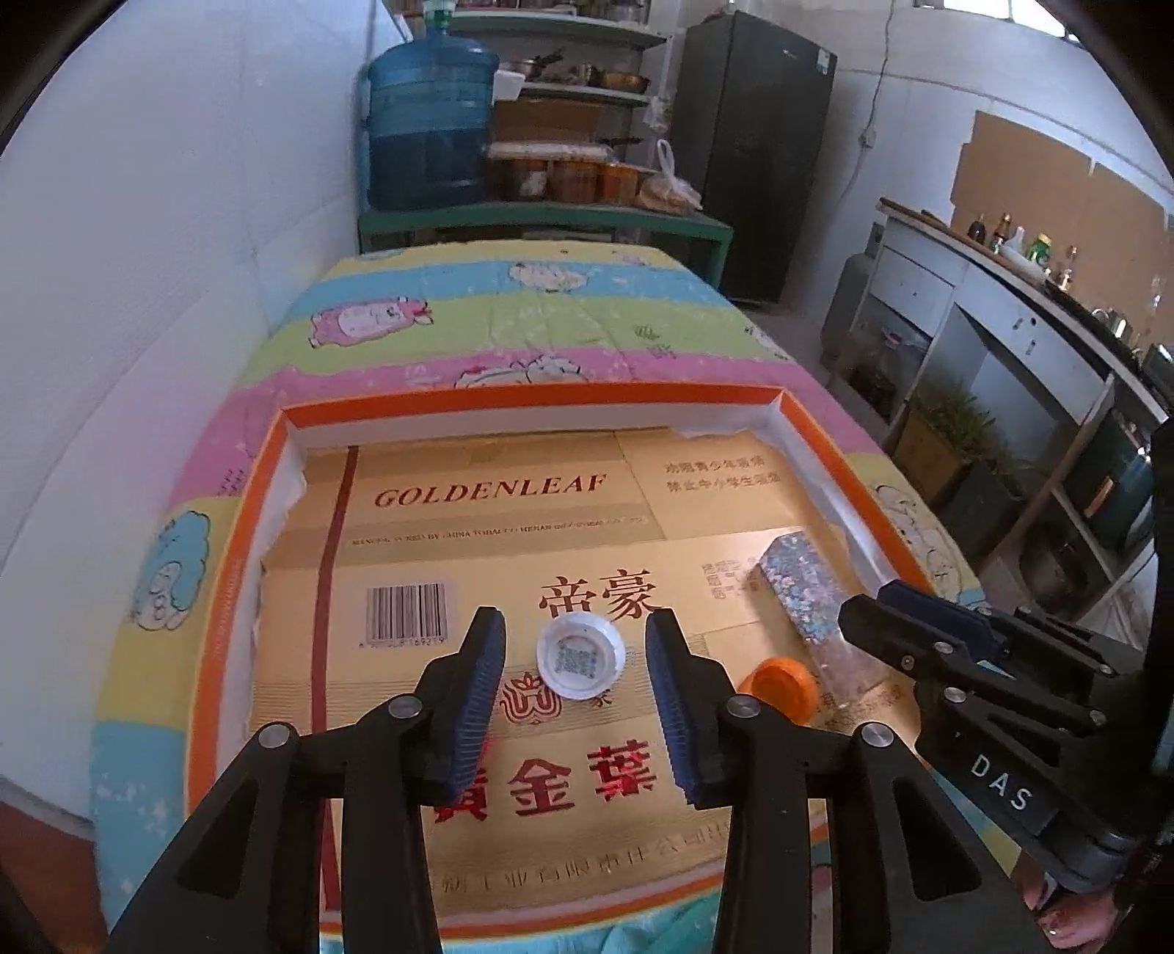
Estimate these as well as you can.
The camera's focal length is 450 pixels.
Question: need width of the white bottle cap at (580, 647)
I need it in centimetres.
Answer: 3.1 centimetres.

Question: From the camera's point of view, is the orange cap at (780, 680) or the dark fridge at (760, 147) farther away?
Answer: The dark fridge.

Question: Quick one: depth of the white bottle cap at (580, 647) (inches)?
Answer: 6.1 inches.

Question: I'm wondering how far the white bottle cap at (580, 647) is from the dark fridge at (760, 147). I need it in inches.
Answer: 86.2 inches.

